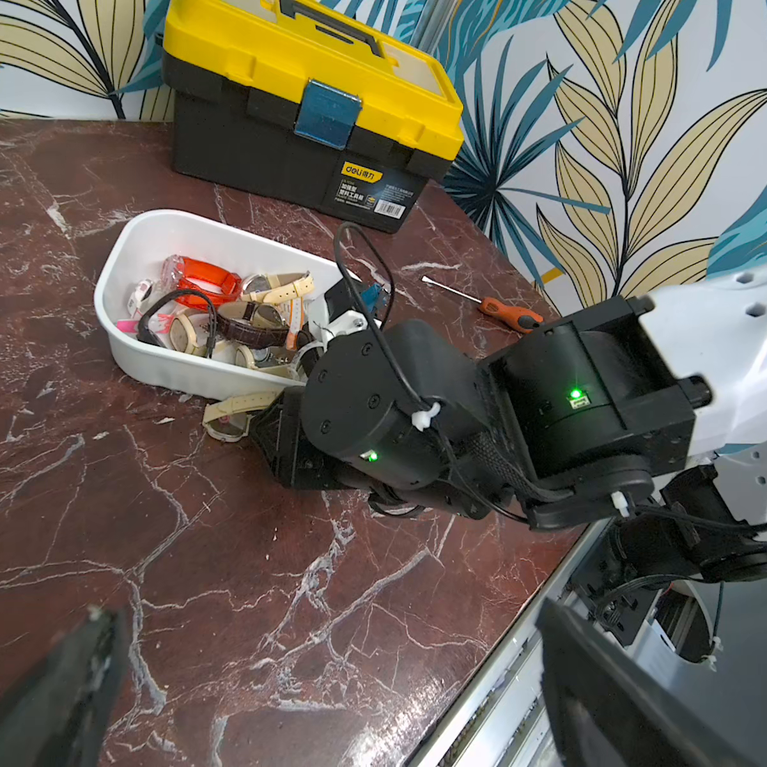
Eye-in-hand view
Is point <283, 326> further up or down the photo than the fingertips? up
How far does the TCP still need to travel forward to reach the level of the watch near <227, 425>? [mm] approximately 265 mm
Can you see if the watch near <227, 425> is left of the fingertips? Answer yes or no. yes
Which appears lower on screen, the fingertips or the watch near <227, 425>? the fingertips
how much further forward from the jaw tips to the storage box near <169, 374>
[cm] approximately 25.3 cm
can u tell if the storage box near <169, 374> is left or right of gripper left
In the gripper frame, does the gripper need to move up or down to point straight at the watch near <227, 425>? down
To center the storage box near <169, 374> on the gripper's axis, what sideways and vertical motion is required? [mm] left by 131 mm, then down by 65 mm
